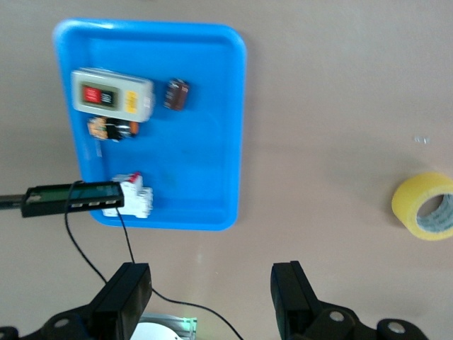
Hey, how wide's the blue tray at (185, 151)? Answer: roughly 10.3 in
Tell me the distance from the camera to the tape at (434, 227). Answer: Roughly 19.1 in from the viewpoint.
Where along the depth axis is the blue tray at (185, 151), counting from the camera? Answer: I'd estimate 18.4 in.
